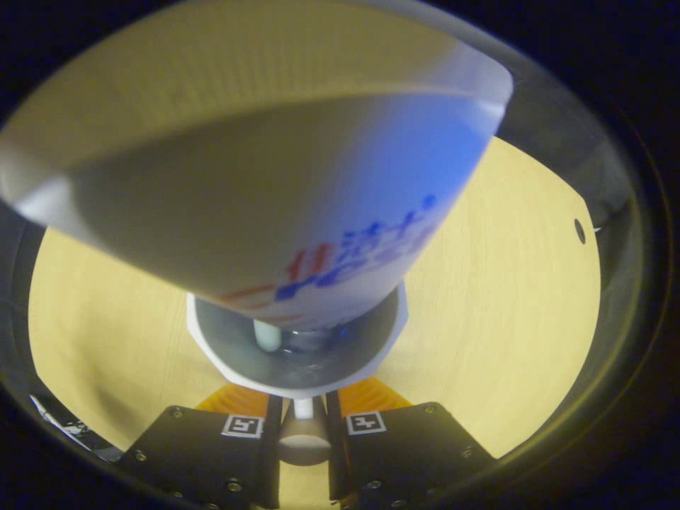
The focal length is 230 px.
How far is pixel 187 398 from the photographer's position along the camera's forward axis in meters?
0.124

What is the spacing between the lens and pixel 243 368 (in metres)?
0.067

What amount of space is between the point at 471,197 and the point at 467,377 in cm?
20.5

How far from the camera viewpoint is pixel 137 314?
0.451 feet

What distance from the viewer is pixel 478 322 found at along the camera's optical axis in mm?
174

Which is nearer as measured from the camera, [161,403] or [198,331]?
[198,331]

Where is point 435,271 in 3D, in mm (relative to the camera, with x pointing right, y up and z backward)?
(83, -15, -183)

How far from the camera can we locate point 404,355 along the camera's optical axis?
6.28 inches

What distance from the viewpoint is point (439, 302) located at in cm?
17.6

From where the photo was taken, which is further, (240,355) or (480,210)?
(480,210)

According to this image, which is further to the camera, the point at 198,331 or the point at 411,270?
the point at 411,270

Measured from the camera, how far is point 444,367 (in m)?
0.160

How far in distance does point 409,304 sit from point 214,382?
0.173m

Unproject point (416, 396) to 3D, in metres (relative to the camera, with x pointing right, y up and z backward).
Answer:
(0.072, -0.133, -0.150)

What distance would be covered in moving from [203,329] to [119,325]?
182 millimetres

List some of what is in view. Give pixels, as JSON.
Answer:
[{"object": "toothpaste", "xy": [272, 197]}, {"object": "toothbrush", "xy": [267, 336]}]

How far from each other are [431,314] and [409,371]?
0.055 metres

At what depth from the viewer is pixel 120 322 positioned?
0.130m
